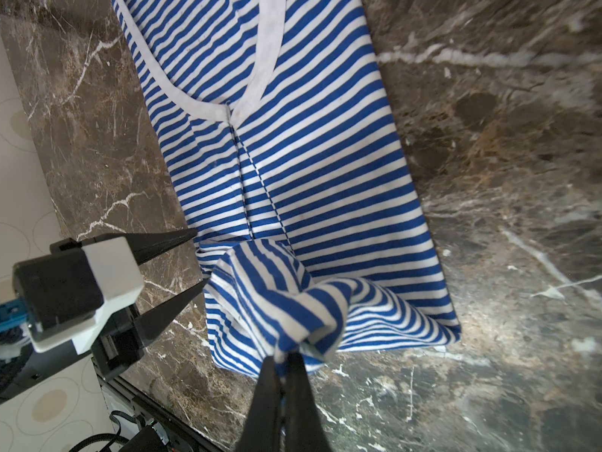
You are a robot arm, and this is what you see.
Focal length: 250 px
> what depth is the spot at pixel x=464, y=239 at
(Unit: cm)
14.5 centimeters, roughly.
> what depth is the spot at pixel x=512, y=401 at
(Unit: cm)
15.2 centimeters, roughly.
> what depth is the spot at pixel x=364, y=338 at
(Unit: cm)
17.1 centimeters, roughly.
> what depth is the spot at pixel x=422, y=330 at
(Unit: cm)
15.1 centimeters, roughly.
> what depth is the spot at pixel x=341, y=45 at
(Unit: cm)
14.6 centimeters, roughly.
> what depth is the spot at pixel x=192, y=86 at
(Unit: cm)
21.1 centimeters, roughly.
